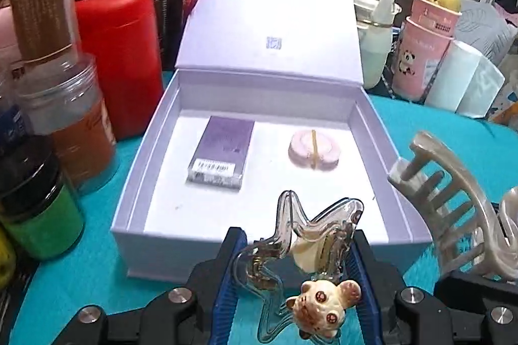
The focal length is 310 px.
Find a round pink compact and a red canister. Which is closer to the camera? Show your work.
Round pink compact: pixel (312, 148), depth ≈ 32.3 cm
Red canister: pixel (115, 20), depth ≈ 22.9 cm
Compare the depths: 22.9 < 32.3
Closer: red canister
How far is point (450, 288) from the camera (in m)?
0.099
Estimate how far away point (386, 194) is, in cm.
28.0
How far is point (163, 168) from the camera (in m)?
0.282
